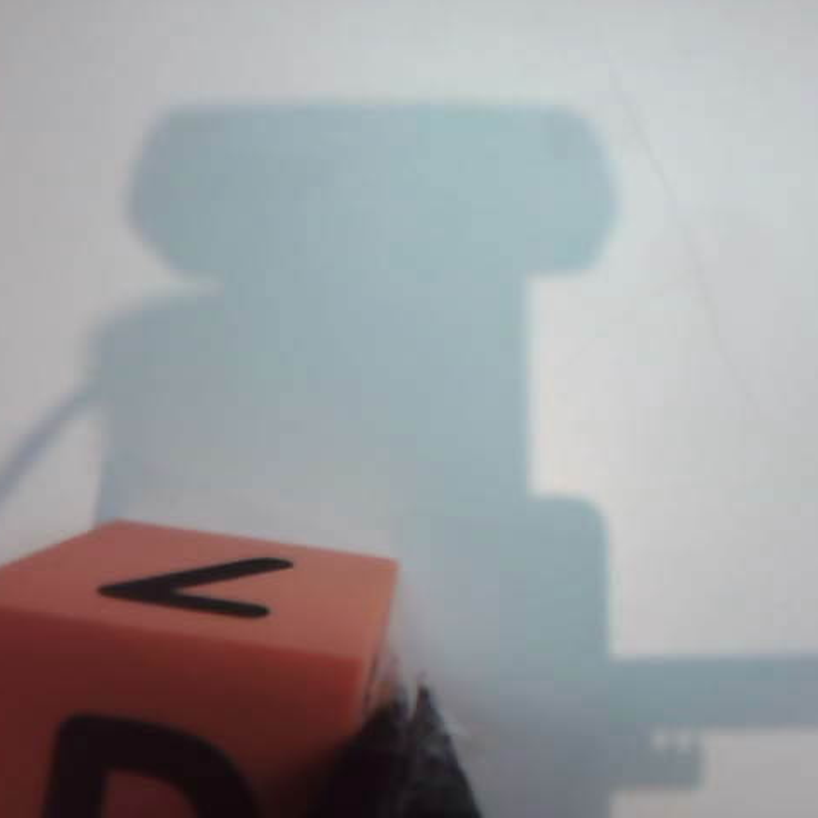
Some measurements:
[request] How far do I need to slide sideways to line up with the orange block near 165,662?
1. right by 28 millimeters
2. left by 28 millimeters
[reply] 2
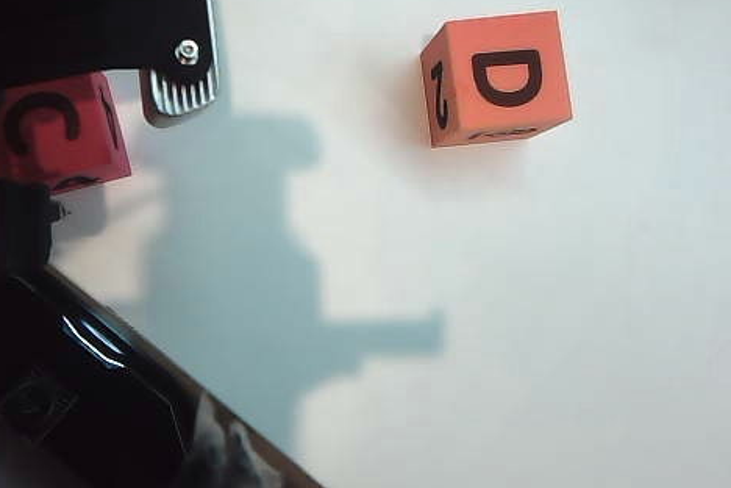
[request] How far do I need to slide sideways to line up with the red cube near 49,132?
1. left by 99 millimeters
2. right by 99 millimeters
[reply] 1
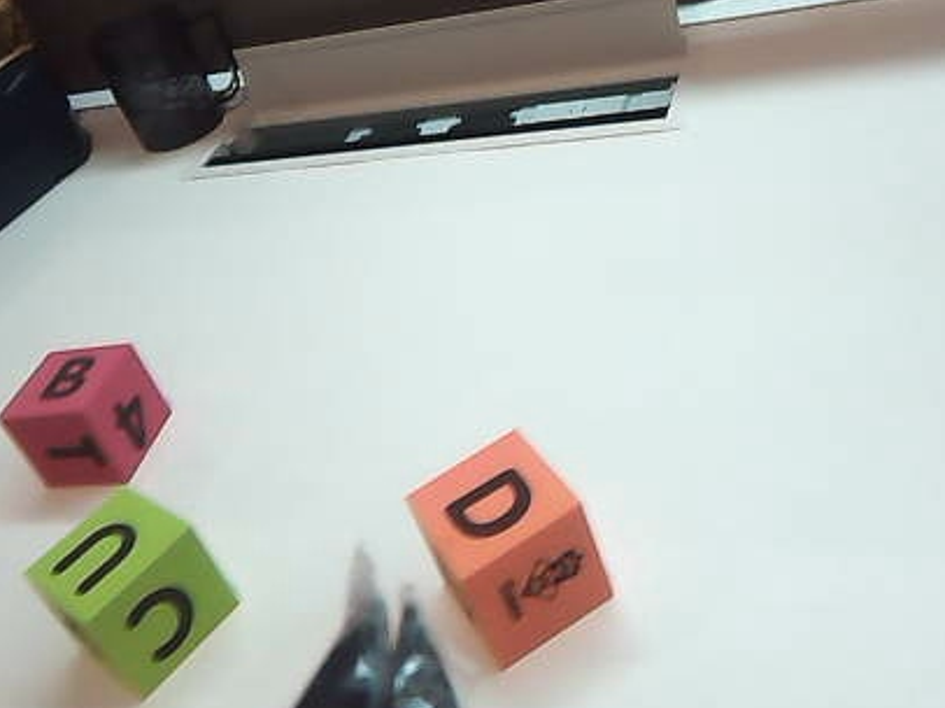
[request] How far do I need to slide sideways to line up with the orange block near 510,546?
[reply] right by 13 millimeters
